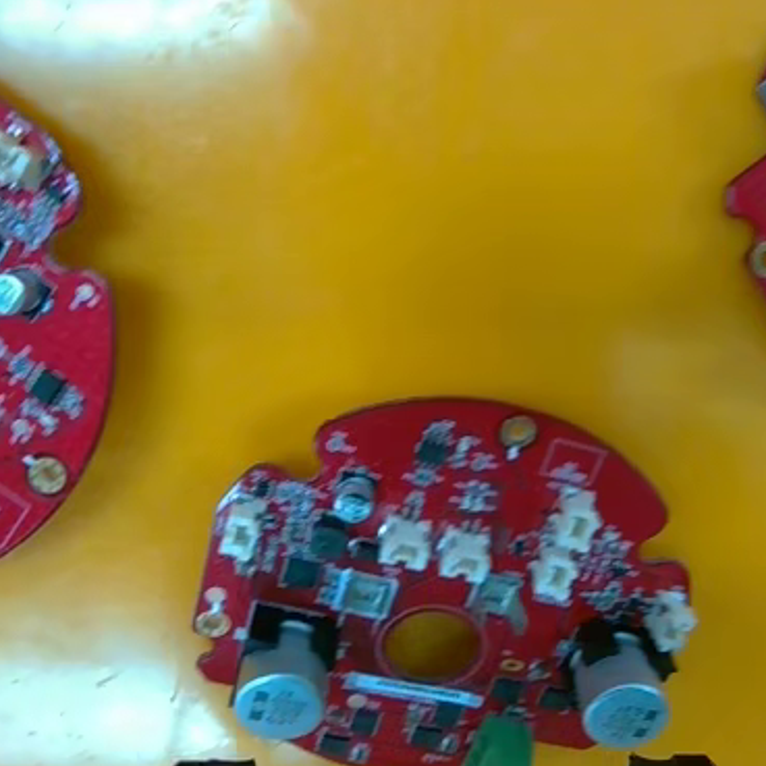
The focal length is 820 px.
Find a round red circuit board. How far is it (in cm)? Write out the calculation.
Location: (488, 495)
Opposite edges: (212, 540), (639, 627)
Span in pixels = sqrt((639 - 212)^2 + (627 - 540)^2) = 436 px
True span ≈ 8.4 cm
Depth = focal length * true span / span in pixels = 820 * 8.4 / 436 = 15.8 cm
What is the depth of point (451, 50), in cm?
13.5
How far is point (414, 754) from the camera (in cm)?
17.3
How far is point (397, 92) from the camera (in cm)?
13.6
